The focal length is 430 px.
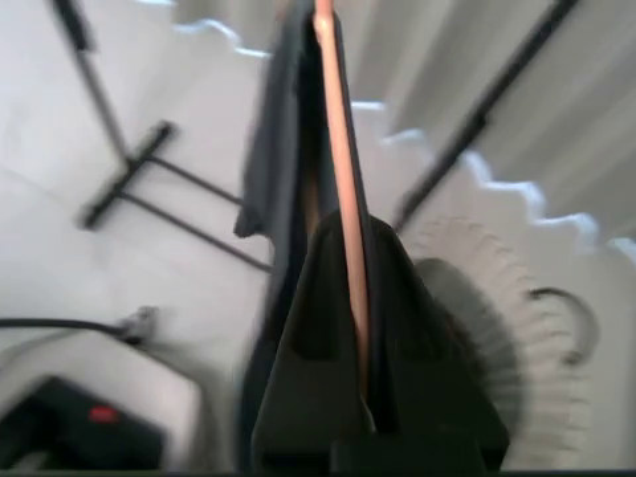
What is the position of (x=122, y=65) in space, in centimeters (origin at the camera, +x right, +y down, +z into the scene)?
(-63.8, -56.5, 139.0)

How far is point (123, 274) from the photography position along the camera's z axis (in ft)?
3.71

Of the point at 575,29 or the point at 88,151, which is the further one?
the point at 88,151

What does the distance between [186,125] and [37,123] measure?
42.5 cm

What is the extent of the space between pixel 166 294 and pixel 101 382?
34.8 centimetres

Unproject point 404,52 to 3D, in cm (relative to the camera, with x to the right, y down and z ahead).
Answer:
(25.3, -54.4, 125.5)

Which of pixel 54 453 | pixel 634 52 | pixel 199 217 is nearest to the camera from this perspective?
pixel 54 453

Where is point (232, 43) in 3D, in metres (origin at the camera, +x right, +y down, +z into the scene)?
(-0.301, -0.688, 1.505)

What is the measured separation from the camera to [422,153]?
145.3 centimetres

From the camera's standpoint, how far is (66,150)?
1.24 m

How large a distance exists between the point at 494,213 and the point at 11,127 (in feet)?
4.95

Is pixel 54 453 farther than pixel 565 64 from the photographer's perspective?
No

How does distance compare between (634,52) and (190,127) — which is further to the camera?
(190,127)

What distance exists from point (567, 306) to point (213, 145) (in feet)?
3.94

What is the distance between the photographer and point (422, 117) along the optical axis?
1.37m

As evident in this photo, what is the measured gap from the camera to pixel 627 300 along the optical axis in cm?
138.8

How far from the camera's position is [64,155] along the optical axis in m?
1.23

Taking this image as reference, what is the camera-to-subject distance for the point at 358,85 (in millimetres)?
1405

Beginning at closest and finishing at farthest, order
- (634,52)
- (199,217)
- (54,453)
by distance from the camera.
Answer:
(54,453) → (634,52) → (199,217)

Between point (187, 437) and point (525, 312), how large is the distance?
2.249 feet

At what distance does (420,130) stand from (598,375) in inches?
36.33

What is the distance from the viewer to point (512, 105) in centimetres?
120.1

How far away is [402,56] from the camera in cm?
127.3
